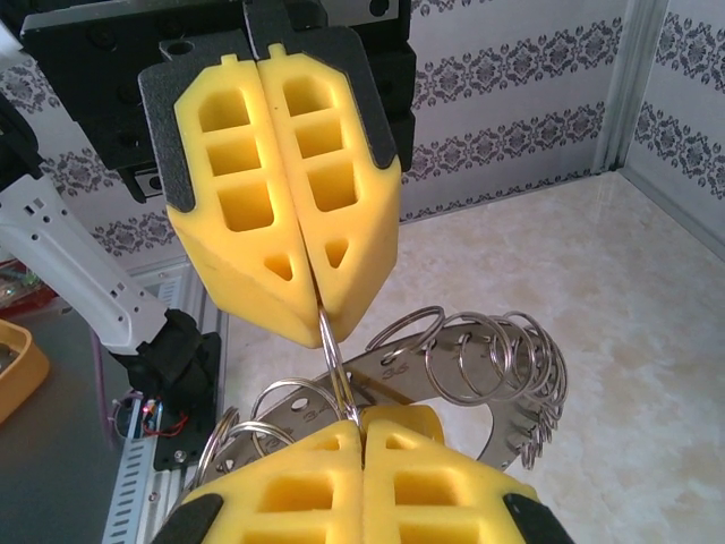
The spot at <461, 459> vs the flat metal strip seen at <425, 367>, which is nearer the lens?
The spot at <461, 459>.
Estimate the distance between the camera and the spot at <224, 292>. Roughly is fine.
0.10 m.
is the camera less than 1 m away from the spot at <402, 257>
Yes.
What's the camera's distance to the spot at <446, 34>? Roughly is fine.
0.65 m.
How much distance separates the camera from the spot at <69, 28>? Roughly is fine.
0.10 m.
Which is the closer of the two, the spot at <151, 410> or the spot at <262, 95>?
The spot at <262, 95>.
